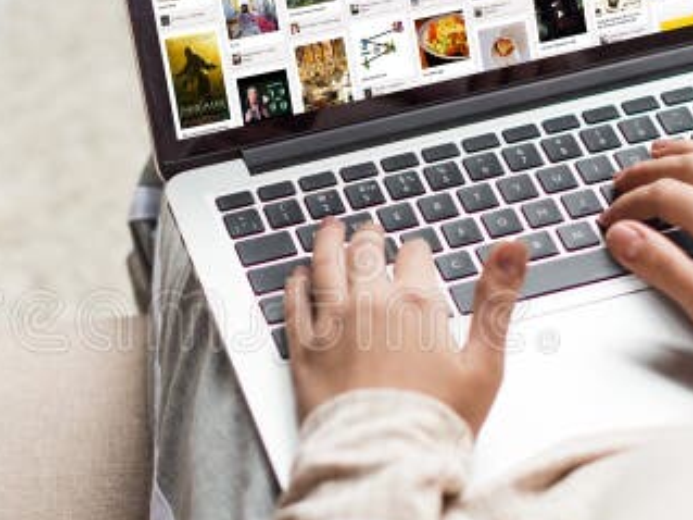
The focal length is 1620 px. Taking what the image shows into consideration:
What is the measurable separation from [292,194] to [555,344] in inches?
6.6

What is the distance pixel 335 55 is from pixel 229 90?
0.06 metres

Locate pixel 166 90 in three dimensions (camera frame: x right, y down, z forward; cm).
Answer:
(-10, -9, 87)

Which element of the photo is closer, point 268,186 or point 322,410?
point 322,410

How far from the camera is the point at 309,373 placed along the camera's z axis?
751mm

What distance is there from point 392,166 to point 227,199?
0.09 meters

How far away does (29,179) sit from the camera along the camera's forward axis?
158 centimetres

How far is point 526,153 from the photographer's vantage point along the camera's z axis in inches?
35.5

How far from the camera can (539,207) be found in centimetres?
88

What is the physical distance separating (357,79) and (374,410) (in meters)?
0.26

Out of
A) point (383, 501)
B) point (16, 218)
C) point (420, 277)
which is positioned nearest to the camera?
point (383, 501)

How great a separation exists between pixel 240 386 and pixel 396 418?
0.12m

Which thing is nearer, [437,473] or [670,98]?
[437,473]

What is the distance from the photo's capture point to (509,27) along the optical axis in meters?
0.92

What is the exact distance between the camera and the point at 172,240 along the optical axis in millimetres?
876

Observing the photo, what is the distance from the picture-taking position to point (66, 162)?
1.60 m

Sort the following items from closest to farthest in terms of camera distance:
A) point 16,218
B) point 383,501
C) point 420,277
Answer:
point 383,501, point 420,277, point 16,218

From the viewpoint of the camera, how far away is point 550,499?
657mm

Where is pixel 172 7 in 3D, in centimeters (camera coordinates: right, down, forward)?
(-9, -13, 86)

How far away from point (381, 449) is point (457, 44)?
314 millimetres

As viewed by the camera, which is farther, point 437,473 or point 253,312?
point 253,312

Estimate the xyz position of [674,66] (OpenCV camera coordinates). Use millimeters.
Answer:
(188, -111, 952)

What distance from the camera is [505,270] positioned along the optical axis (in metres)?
0.79
